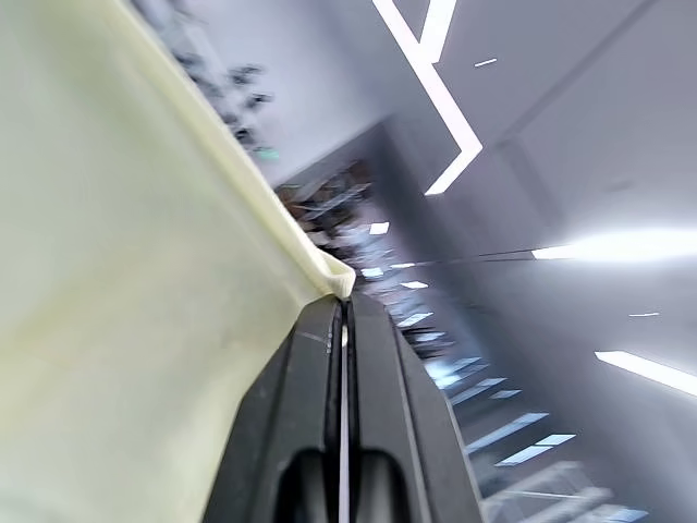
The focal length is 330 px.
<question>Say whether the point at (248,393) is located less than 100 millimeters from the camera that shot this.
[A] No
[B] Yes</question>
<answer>[B]</answer>
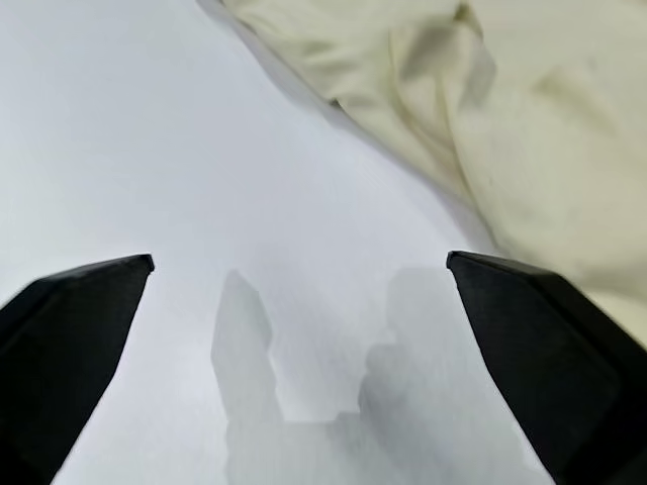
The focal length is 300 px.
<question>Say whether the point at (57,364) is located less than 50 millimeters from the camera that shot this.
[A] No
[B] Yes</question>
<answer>[A]</answer>
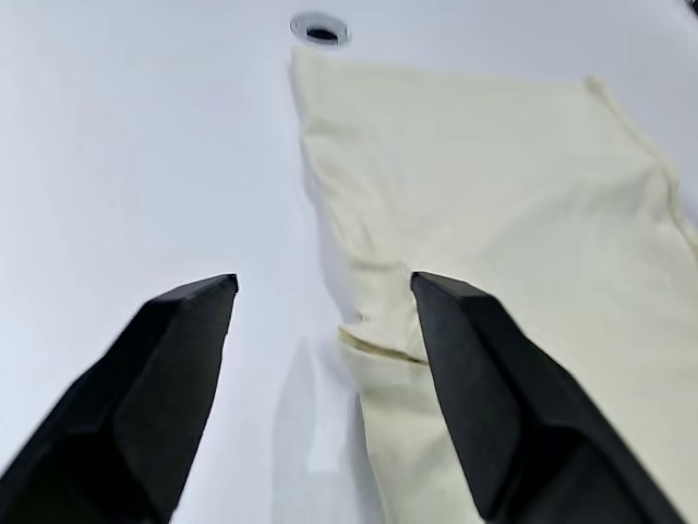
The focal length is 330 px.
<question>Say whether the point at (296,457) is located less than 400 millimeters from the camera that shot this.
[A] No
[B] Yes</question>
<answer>[B]</answer>
